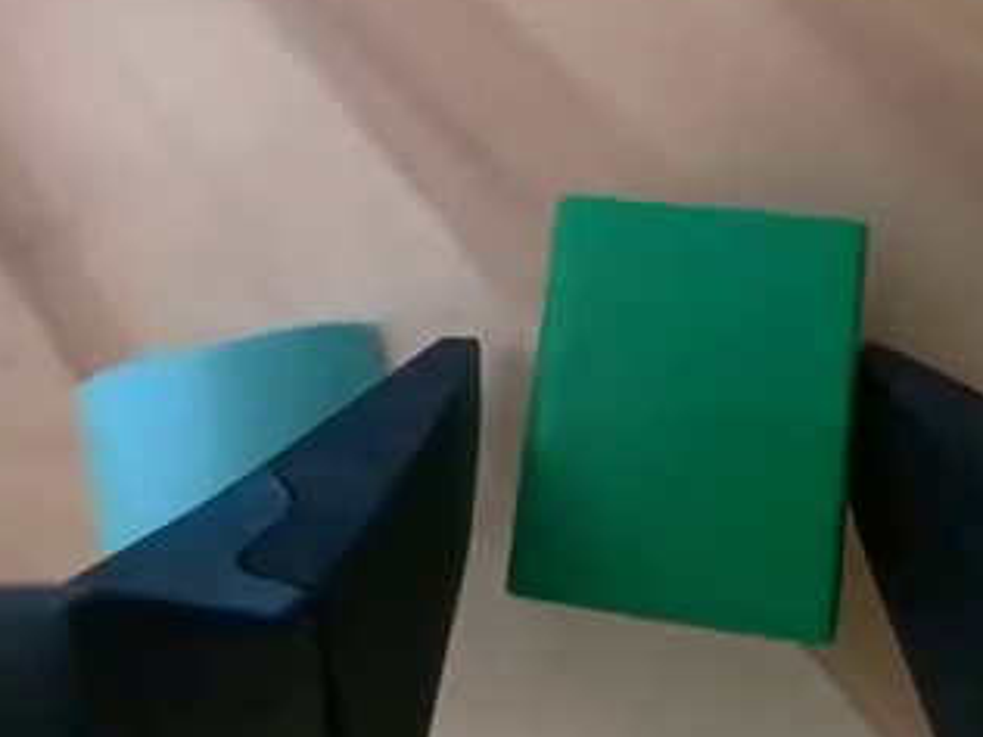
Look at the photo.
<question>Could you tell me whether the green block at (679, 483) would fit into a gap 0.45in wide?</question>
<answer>no</answer>
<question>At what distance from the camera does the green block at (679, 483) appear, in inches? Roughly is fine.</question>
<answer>4</answer>
